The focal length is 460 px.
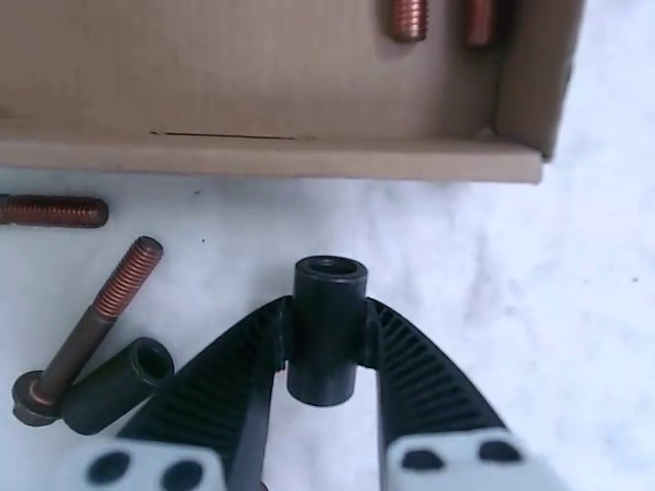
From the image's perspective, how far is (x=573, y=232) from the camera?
134mm

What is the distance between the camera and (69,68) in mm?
134

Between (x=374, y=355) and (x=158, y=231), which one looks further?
(x=158, y=231)

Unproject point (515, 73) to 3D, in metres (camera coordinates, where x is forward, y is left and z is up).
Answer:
(0.112, -0.042, 0.042)

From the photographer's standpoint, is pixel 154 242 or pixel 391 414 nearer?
pixel 391 414

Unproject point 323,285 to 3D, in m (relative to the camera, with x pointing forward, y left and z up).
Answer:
(0.115, 0.004, -0.010)

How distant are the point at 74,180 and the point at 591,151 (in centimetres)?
15.4

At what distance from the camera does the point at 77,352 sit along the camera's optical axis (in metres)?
0.150

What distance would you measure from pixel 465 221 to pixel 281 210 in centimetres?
5.5

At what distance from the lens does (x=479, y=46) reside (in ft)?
0.402

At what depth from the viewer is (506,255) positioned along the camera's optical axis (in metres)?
0.137

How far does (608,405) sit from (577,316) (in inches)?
1.28

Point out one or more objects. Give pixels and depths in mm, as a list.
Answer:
- sleeve (328,327): 118 mm

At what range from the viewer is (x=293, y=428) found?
0.159m

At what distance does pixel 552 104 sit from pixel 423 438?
0.068 m

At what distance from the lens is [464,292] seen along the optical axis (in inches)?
5.57

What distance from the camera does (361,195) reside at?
0.451 feet

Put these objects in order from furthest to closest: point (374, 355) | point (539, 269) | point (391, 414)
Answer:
point (539, 269) → point (374, 355) → point (391, 414)
